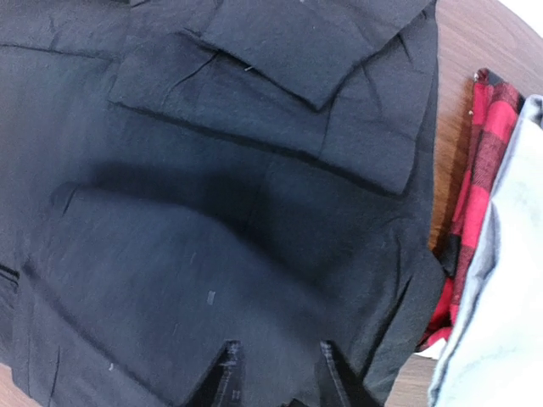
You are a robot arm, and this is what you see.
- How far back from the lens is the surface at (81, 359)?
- 13.2 centimeters.
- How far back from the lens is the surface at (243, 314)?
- 12.6 centimeters.
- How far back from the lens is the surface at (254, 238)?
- 16.1 centimeters.
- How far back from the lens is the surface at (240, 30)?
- 14.6 centimeters.
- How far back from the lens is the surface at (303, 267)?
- 16.0 centimeters.
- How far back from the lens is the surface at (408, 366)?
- 17.3 centimeters.
